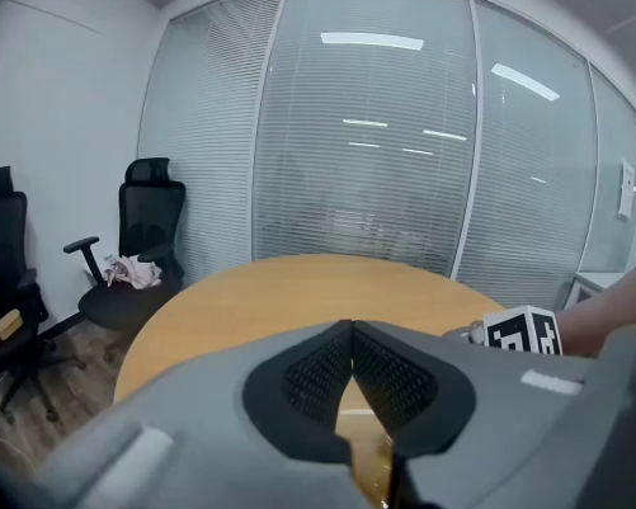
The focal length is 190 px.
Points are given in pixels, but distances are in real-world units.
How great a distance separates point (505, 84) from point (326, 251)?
1.344m

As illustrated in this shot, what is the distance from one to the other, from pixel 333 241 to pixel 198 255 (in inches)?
36.03

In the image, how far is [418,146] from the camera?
0.713m

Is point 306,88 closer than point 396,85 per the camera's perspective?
No

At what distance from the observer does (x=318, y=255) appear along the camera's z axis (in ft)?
2.921

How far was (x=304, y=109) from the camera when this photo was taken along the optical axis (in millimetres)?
781

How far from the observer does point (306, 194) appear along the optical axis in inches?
36.07

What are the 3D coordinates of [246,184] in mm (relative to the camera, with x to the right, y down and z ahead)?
(-388, -362, 971)

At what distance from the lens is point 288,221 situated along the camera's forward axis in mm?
983

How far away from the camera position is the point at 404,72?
1.978ft

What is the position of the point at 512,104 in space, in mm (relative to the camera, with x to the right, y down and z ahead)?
(972, -749, 484)

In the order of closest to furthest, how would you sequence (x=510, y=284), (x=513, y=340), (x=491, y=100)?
(x=513, y=340) < (x=491, y=100) < (x=510, y=284)

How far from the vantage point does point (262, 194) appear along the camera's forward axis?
97.1 cm

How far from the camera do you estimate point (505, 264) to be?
0.772 m

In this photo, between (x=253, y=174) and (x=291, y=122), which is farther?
(x=253, y=174)

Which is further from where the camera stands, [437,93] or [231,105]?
[231,105]

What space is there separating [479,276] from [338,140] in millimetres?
1039

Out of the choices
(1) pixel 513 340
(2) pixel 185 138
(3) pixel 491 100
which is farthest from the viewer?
(2) pixel 185 138

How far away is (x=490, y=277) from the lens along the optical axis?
2.681 ft

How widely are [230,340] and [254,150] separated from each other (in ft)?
2.884

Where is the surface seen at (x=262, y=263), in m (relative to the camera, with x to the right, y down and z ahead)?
(-0.219, 0.037, 0.756)

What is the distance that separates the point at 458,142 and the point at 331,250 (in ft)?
2.738

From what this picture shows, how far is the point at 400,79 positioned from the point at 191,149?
1.239 metres
